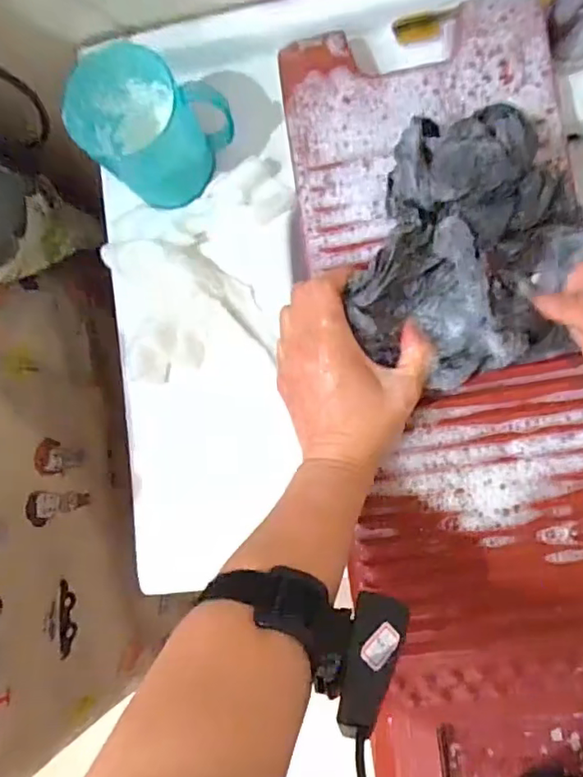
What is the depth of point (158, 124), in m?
0.399
